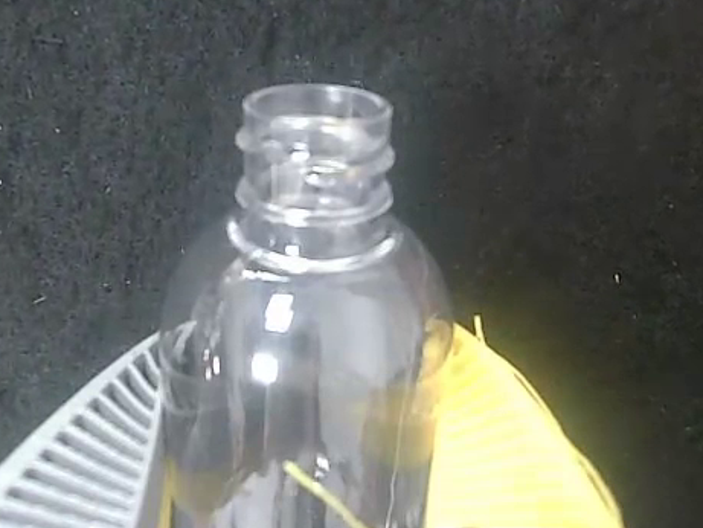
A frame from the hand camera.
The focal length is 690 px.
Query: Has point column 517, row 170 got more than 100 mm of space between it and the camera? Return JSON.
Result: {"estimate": true}
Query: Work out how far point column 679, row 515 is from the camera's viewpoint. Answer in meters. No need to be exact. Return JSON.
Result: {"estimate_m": 0.18}
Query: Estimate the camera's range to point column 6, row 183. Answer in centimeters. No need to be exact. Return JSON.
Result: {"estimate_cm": 17}
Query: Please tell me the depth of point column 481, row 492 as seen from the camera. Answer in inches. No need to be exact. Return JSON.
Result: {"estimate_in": 4}
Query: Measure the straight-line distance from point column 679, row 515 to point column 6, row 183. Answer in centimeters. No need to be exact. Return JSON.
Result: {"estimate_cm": 19}
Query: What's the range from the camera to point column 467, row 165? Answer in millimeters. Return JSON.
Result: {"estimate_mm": 171}
